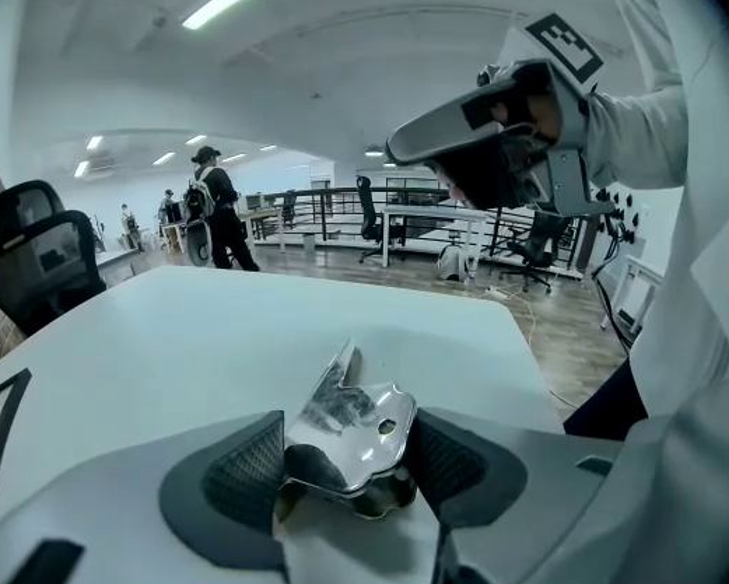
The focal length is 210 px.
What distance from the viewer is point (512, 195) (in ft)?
0.54

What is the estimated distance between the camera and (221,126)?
7.484 ft

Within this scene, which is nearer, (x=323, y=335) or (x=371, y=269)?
(x=323, y=335)

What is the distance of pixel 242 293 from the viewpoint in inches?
11.33

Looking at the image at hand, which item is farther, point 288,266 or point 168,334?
point 288,266

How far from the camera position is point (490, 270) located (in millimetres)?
2664

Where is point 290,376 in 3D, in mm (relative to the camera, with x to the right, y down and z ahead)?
(-59, 68, 155)

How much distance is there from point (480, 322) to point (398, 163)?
18.8 centimetres

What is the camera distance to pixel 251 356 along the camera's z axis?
0.17m

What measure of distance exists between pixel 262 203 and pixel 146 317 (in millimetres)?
3322

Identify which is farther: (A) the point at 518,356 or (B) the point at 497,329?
(B) the point at 497,329

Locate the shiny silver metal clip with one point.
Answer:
(351, 430)

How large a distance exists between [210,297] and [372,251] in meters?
2.74

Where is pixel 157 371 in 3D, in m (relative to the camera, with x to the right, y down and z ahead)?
(-0.192, 0.072, 0.135)

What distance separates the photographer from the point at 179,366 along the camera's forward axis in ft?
0.48

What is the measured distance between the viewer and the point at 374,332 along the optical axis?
211 millimetres

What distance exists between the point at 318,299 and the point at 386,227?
7.815 ft

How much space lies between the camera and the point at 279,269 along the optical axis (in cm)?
256.6
